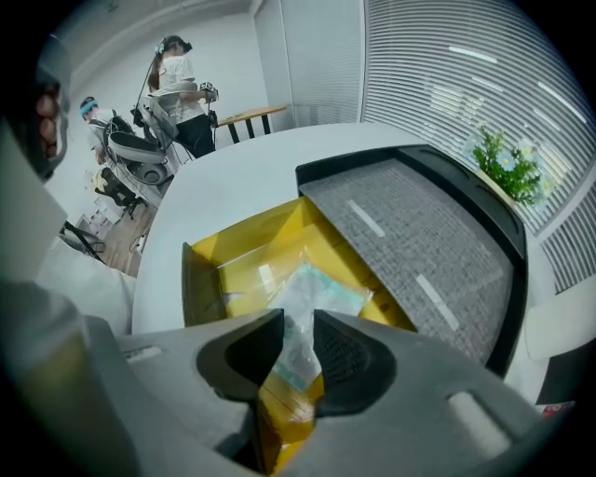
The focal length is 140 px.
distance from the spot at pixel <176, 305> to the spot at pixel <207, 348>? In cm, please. 14.0 centimetres
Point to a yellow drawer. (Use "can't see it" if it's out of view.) <244, 243>
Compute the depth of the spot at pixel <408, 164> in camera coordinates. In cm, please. 14.0 centimetres
